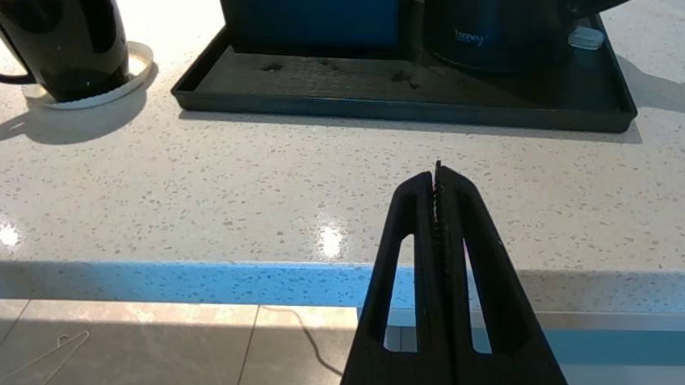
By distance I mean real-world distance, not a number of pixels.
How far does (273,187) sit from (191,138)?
9.4 centimetres

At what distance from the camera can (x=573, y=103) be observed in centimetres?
38.1

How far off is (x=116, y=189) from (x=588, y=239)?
0.302 m

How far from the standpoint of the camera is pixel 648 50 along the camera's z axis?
43.7 cm

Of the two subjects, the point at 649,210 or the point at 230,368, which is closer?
the point at 649,210

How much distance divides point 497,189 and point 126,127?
288 millimetres

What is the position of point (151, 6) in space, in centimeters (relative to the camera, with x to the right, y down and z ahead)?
(-20.7, -20.4, 59.7)

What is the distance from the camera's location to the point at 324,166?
14.17 inches

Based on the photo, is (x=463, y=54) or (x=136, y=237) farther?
(x=463, y=54)

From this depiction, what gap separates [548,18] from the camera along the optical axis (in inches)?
15.88

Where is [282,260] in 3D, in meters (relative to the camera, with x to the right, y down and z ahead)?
(-0.033, 0.038, 0.297)

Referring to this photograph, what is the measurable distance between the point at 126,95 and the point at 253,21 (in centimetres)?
12.8

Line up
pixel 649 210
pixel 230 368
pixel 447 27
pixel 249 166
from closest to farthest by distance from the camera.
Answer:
pixel 649 210, pixel 249 166, pixel 447 27, pixel 230 368

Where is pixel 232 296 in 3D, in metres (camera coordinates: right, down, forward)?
(-0.064, 0.061, 0.312)

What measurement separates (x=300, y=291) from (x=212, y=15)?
37.7 cm

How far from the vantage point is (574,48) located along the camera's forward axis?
0.438 metres

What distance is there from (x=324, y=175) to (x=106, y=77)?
0.713 feet

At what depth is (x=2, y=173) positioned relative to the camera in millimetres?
393

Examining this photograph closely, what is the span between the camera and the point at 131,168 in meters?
0.381

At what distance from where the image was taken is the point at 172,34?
54.0cm

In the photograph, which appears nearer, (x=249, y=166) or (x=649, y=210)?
(x=649, y=210)

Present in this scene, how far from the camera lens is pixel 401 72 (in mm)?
445

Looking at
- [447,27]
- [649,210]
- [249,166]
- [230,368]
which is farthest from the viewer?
[230,368]
